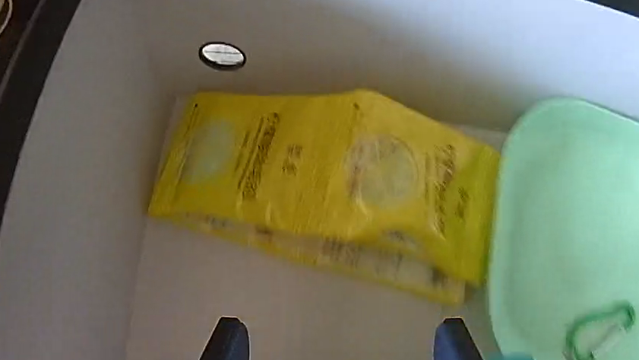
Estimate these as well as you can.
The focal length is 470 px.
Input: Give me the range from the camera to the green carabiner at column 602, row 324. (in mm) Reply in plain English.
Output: The range from the camera to the green carabiner at column 602, row 324 is 213 mm.
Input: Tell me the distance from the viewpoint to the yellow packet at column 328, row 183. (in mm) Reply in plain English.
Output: The yellow packet at column 328, row 183 appears at a camera distance of 206 mm.
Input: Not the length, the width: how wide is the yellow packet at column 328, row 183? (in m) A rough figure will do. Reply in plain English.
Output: From the image, the width of the yellow packet at column 328, row 183 is estimated at 0.08 m.
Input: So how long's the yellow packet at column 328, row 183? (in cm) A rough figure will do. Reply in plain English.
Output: From one end to the other, the yellow packet at column 328, row 183 is roughly 17 cm.
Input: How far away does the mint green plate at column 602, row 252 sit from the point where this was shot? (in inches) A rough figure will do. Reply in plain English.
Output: From where the picture was taken, the mint green plate at column 602, row 252 is about 9 in away.
